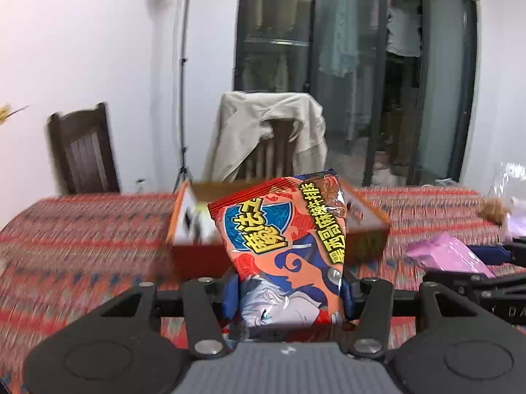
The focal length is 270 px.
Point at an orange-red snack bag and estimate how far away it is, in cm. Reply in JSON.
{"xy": [282, 230], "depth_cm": 13.1}
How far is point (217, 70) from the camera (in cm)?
166.0
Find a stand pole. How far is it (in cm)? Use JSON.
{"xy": [183, 171], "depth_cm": 168.7}
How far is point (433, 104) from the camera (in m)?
2.177
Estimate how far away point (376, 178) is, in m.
2.772
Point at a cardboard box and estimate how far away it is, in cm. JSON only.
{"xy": [193, 256], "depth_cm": 33.5}
